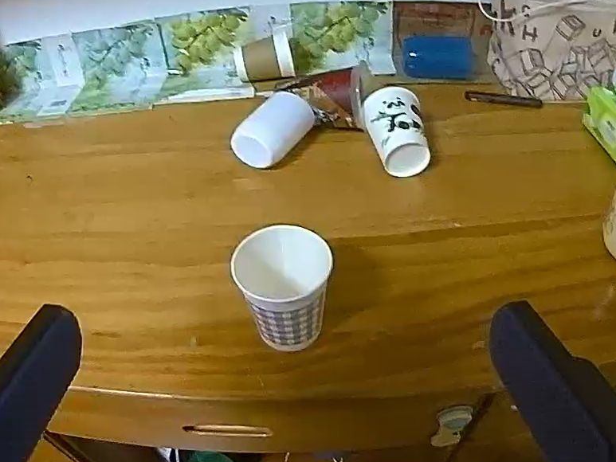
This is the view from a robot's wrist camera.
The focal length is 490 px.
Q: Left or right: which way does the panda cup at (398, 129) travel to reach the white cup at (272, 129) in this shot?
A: left
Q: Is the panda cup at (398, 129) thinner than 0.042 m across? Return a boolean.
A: false
